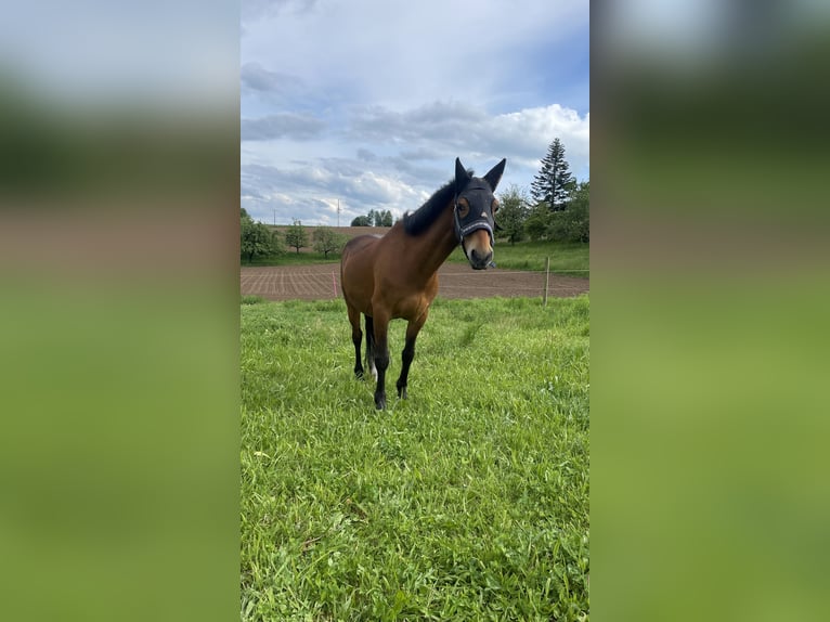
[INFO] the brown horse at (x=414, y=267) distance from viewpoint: 3.5 meters.
